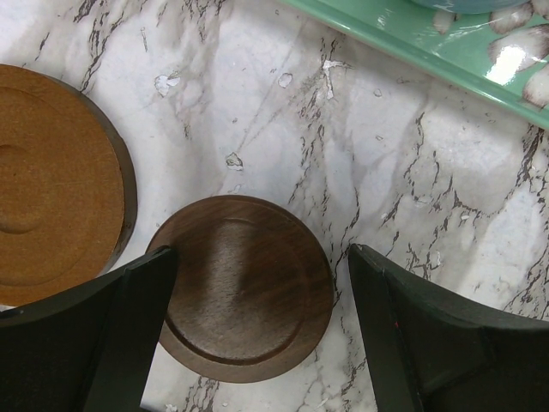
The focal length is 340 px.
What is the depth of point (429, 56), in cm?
13.3
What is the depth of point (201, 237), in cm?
15.0
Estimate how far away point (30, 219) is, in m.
0.156
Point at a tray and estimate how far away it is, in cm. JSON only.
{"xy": [491, 53], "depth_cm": 13.3}
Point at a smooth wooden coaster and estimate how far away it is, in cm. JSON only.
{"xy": [249, 313], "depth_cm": 15.5}
